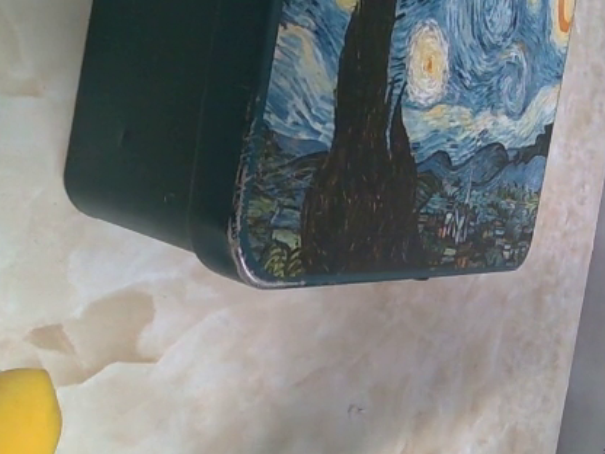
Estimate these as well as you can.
Query: depth of the tin at pixel (421, 57)
Result: 0.150 meters.
Query: Under 0.12 meters from the camera, the surface at (275, 408)? Yes or no?
Result: No.
Query: Is it the surface at (207, 181) or the surface at (141, 325) that's farther from the camera?
Result: The surface at (141, 325).
Query: Which has the larger distance to the camera, the surface at (181, 367) or the surface at (322, 272)?
Result: The surface at (181, 367).
Query: Find the distance between the surface at (399, 82) and the camera.
Result: 0.144 meters.
Query: The surface at (383, 176) is how far from the camera?
Result: 0.147 meters.
Query: Based on this photo, what's the distance between the tin at pixel (421, 57) and the surface at (141, 325)?
Result: 0.122 meters.
